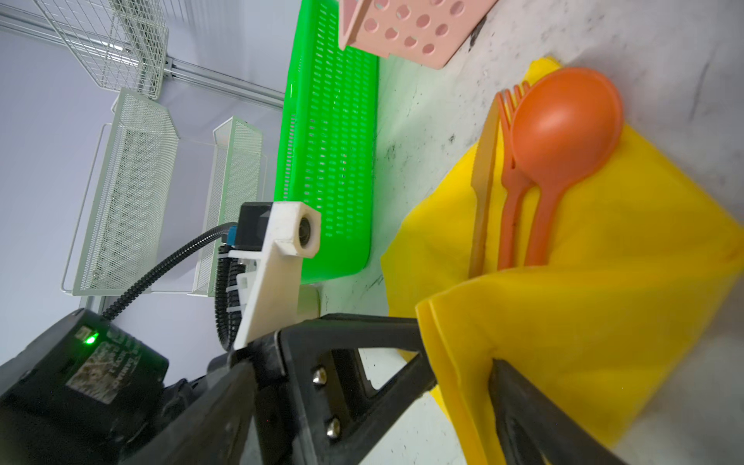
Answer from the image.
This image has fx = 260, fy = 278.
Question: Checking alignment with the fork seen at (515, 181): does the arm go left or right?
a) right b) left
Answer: a) right

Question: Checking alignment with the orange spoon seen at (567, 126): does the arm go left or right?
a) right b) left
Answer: a) right

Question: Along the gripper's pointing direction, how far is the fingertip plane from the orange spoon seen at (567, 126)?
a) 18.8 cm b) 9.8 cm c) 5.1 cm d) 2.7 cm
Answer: c) 5.1 cm

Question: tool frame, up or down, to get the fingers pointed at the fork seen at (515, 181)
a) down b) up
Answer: b) up

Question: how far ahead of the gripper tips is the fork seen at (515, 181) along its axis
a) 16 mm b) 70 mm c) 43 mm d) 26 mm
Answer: b) 70 mm

